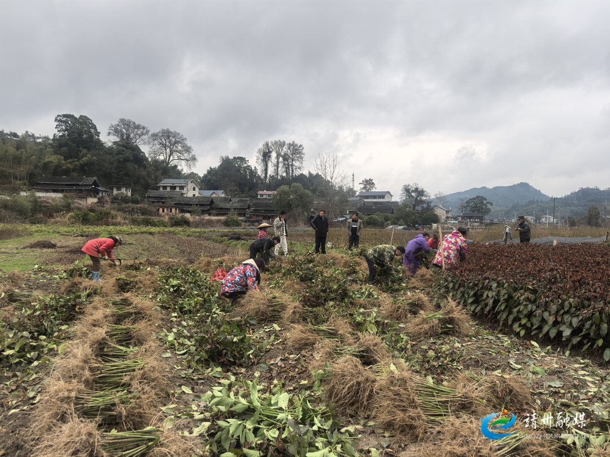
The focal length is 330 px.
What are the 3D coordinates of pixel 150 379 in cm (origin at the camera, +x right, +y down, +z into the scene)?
(-142, 139, 299)

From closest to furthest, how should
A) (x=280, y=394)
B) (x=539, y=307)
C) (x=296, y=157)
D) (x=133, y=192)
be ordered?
(x=280, y=394), (x=539, y=307), (x=133, y=192), (x=296, y=157)

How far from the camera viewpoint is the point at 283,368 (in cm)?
364

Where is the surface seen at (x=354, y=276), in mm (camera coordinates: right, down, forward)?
(1120, 1094, 7398)

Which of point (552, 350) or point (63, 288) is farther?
point (63, 288)

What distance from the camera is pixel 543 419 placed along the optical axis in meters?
2.38

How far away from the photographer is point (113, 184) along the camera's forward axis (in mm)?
51531

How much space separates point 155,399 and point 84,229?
27.1 metres

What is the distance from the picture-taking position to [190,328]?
15.7 ft

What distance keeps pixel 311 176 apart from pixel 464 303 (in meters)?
75.1

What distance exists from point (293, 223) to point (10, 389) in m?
37.7

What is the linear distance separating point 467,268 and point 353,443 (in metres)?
4.23

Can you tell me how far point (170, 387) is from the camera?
3115 mm

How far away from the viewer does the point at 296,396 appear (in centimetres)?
295

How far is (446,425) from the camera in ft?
7.95

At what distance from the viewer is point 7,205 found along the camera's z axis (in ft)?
92.4

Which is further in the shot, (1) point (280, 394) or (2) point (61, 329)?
(2) point (61, 329)

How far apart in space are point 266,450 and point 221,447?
1.08ft

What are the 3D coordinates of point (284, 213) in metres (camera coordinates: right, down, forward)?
(-0.63, -0.46, 10.03)

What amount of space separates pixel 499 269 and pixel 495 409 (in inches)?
131

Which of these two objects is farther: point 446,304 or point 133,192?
point 133,192

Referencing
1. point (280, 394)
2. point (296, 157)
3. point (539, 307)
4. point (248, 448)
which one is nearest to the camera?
point (248, 448)

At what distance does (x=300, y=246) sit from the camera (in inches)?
621
